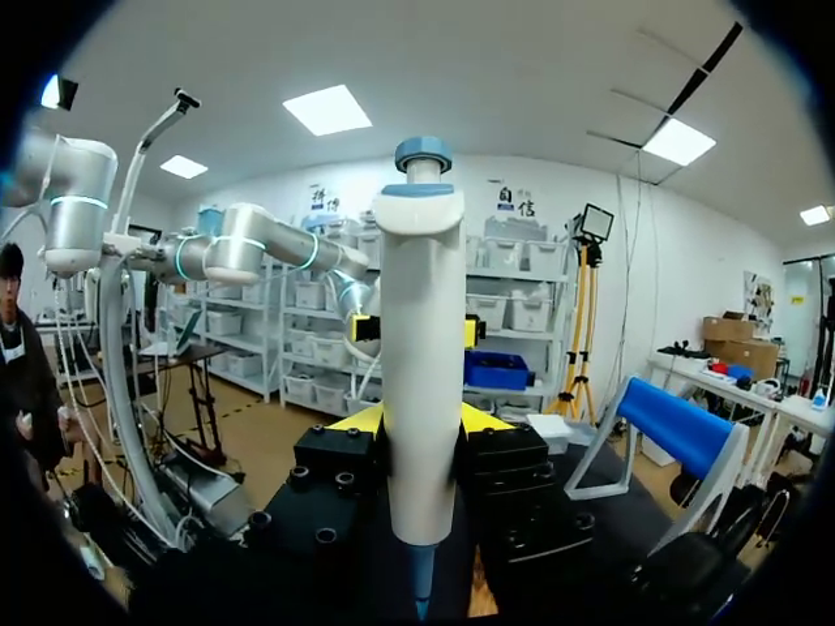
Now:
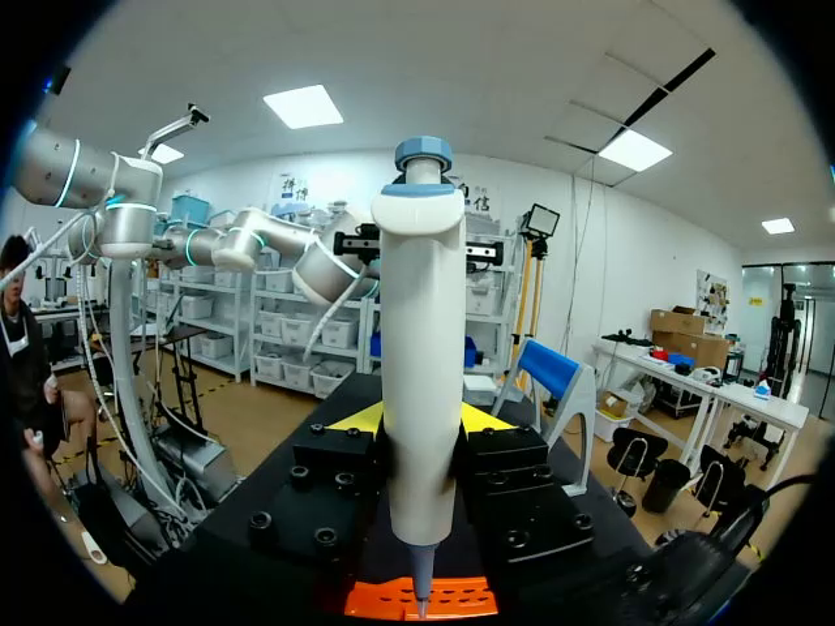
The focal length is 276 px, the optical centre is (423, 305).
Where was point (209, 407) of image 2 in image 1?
[231, 430]
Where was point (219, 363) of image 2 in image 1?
[248, 382]
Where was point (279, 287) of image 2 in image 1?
[310, 303]
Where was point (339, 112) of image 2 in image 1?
[366, 115]
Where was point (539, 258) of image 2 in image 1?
[592, 266]
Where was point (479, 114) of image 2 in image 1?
[517, 109]
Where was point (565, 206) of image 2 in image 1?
[614, 208]
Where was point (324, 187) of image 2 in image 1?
[355, 196]
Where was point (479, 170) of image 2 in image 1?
[521, 172]
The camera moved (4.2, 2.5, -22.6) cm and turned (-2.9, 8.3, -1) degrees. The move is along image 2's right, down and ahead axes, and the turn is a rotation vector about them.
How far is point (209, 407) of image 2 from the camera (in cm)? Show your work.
In image 1: (231, 430)
Lens distortion: too large to triangulate
Depth by eye ≈ 165.4 cm
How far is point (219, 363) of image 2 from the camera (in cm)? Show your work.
In image 1: (248, 382)
Lens distortion: too large to triangulate
Depth by eye ≈ 233.0 cm
